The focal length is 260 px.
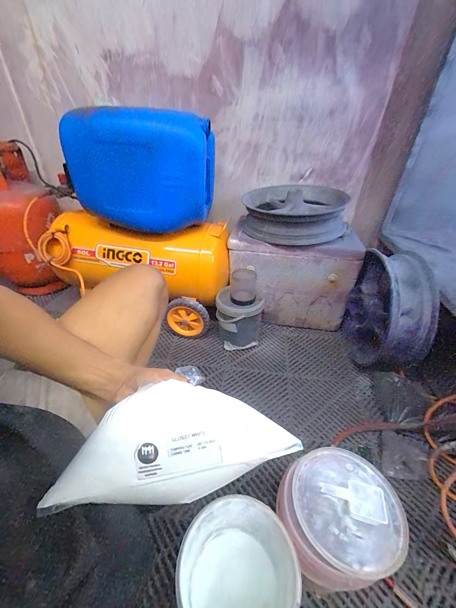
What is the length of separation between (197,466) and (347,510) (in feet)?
0.934

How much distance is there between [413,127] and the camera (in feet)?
2.509

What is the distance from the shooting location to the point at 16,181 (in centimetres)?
100.4

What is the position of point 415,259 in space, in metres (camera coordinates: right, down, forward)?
(0.483, -0.114, 0.664)

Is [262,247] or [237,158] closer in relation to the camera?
[262,247]

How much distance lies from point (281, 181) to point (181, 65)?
1.667 feet

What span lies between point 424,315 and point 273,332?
18.14 inches

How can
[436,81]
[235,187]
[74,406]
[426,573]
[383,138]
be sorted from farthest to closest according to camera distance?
[235,187]
[383,138]
[436,81]
[426,573]
[74,406]

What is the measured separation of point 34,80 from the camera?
3.036 feet

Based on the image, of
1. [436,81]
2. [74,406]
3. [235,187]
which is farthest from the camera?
[235,187]

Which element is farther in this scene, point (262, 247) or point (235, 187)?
point (235, 187)

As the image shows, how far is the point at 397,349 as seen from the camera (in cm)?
70.5

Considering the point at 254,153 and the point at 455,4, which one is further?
the point at 254,153

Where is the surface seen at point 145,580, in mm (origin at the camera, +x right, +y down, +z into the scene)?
(-140, 471, 438)

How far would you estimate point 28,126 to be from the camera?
98.4 centimetres

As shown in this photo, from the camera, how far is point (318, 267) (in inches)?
31.82

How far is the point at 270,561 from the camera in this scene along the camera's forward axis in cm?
43.9

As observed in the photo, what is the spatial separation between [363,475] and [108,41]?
4.560ft

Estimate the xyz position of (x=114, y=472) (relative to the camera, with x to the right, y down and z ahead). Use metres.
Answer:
(-0.100, 0.149, 0.227)

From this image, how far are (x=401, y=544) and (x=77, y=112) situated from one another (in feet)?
3.637

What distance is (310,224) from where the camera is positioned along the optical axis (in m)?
0.763

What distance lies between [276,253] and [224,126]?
512mm

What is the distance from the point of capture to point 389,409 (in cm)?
68.8
